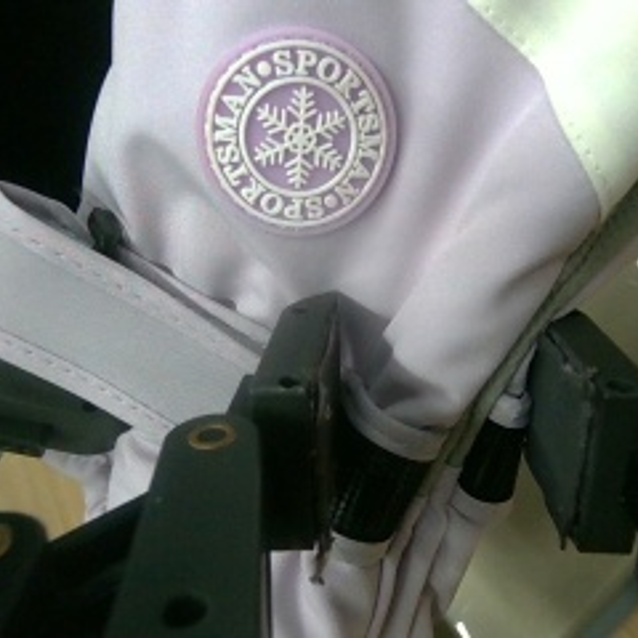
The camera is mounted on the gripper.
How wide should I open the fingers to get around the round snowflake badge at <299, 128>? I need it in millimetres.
Roughly 28 mm.
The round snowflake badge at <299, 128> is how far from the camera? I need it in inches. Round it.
Roughly 3 in.
